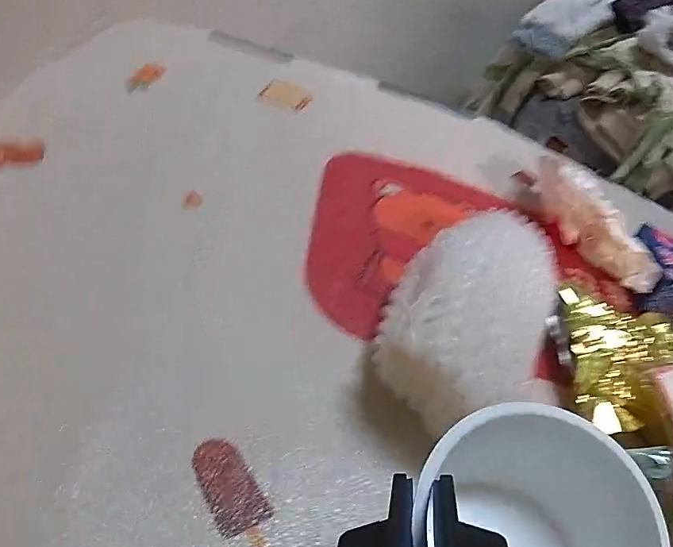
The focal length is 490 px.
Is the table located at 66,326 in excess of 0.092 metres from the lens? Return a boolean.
true
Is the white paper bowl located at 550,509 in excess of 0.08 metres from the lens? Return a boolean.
true
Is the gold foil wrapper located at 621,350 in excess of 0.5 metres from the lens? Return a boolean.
false
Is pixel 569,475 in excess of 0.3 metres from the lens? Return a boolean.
false
